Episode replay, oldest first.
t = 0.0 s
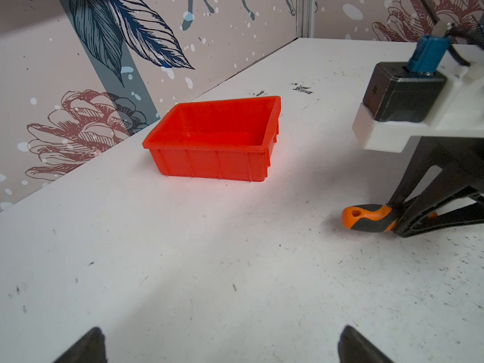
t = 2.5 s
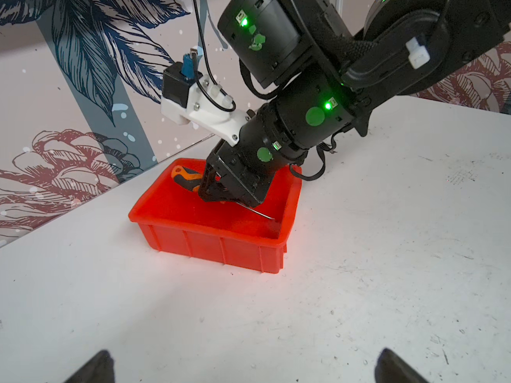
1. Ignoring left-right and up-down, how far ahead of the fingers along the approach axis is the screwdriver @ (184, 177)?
About 26.4 centimeters
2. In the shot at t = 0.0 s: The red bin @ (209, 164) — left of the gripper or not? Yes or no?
Yes
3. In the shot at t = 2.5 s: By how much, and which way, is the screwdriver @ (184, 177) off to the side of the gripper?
Left by 7.1 centimeters
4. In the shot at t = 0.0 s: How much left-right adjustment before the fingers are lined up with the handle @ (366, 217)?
Right by 14.1 centimeters
